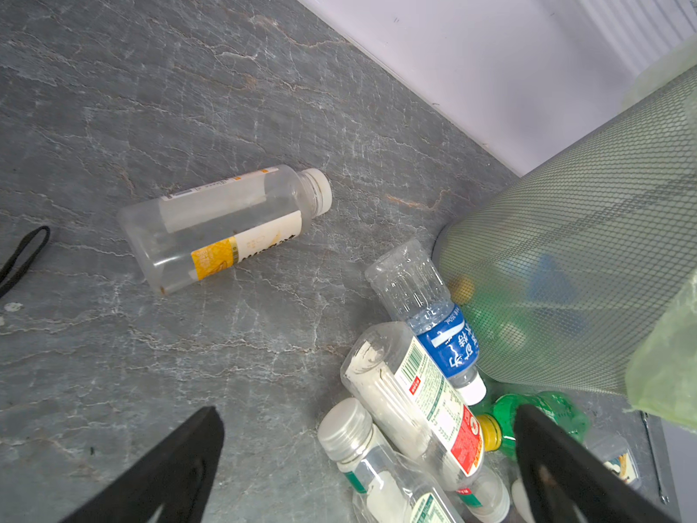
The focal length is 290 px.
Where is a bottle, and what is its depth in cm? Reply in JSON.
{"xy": [195, 231], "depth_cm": 18.9}
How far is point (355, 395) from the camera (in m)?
0.24
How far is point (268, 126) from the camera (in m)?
0.30
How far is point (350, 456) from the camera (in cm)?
21.5
